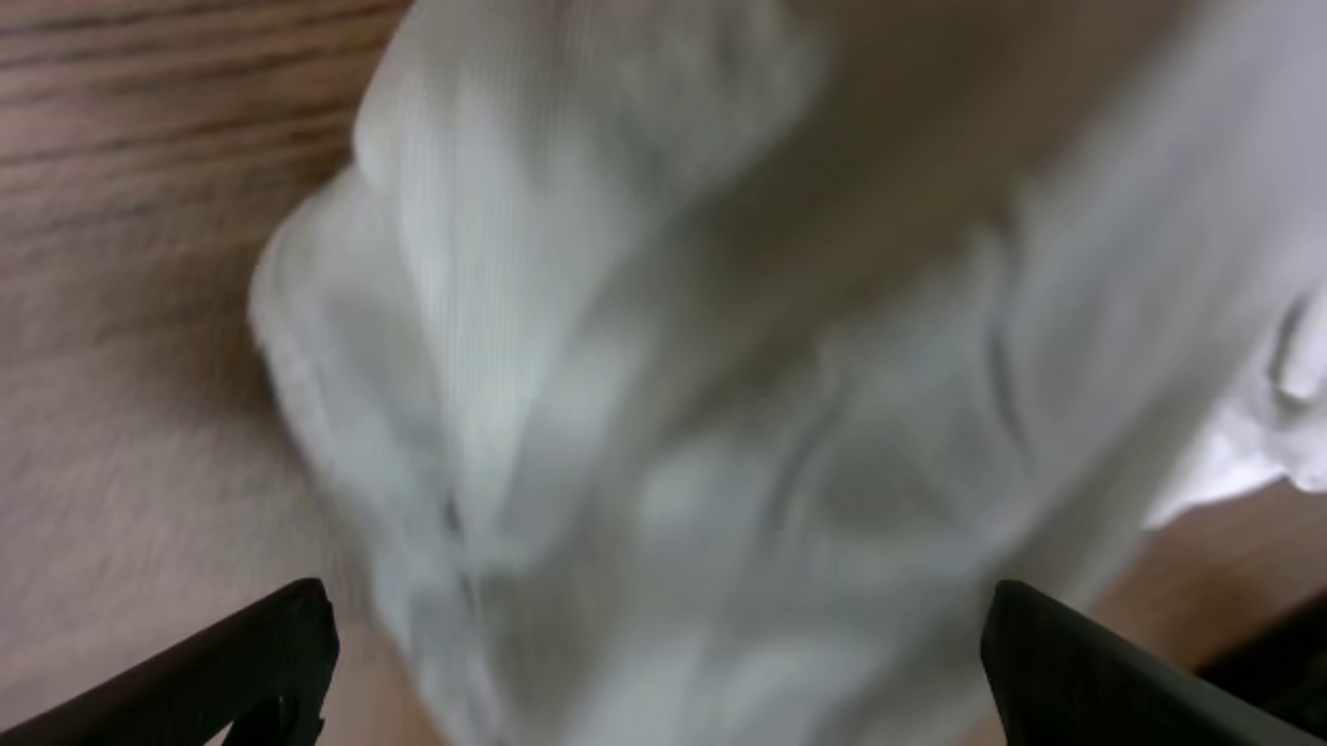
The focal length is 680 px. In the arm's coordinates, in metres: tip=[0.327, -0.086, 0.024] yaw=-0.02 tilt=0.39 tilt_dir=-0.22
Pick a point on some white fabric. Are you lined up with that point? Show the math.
White fabric: pixel (689, 570)
Spot straight below the gripper: (595, 482)
Error right in the image ~ 0.020 m
Error up in the image ~ -0.030 m
Image right, in the arm's axes = (cos(yaw), sin(yaw)) = (cos(-0.02), sin(-0.02)) = (1.000, -0.020)
Image up, in the arm's axes = (-sin(yaw), cos(yaw)) = (0.020, 1.000)
Move = error right * image right + error up * image up = 0.020 * (1.000, -0.020) + (-0.030) * (0.020, 1.000) = (0.019, -0.030) m
Goal = tip + move = (0.327, -0.086) + (0.019, -0.030) = (0.346, -0.116) m
Distance to move = sqrt(0.019**2 + (-0.030)**2) = 0.036 m
Lined up (within 0.02 m)? 0.036 >= 0.02, so no
